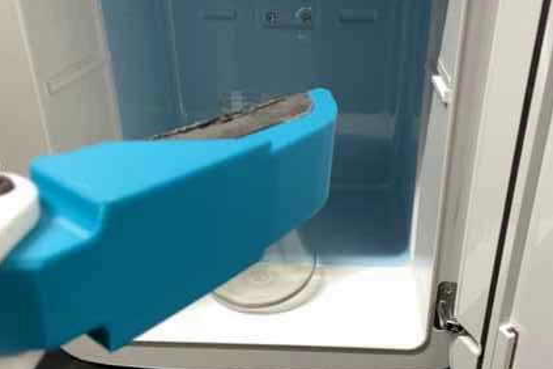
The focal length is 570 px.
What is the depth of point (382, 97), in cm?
49.2
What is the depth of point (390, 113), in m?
0.498
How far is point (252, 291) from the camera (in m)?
0.407
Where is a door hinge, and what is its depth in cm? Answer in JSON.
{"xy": [446, 321], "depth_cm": 33.2}
